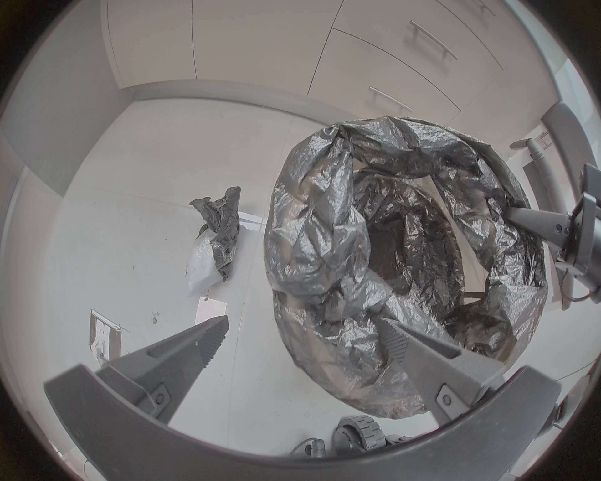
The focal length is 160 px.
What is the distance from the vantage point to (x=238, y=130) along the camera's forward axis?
0.434 m

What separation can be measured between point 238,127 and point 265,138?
10.1 centimetres

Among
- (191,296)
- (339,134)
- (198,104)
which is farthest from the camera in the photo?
(198,104)

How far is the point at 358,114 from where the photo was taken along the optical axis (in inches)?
16.73

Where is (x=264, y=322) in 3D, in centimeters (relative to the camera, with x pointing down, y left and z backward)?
(17.0, 7.4, -31.4)

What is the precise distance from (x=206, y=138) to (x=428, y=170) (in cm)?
55.0

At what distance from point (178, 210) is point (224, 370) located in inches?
14.65

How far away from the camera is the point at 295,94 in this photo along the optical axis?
0.397 metres

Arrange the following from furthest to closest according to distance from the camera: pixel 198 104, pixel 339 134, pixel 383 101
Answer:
pixel 198 104 > pixel 383 101 > pixel 339 134

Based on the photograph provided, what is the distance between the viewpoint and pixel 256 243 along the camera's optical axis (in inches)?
14.03

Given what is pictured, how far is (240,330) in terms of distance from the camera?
297 millimetres

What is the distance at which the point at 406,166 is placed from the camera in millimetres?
115

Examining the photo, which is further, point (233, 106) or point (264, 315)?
point (233, 106)

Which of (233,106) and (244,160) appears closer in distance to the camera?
(244,160)

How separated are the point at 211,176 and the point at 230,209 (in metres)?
0.194

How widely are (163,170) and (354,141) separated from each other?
496mm

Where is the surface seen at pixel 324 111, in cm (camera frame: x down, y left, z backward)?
(-46.2, -8.5, -47.7)

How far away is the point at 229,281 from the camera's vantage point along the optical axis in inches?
12.55

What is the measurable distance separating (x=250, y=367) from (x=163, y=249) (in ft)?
1.047

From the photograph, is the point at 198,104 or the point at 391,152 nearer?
the point at 391,152

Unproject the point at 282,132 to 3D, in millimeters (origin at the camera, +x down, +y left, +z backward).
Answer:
(-359, 58, -473)

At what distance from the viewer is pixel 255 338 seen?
0.983 ft

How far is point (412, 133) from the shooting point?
9.0 cm
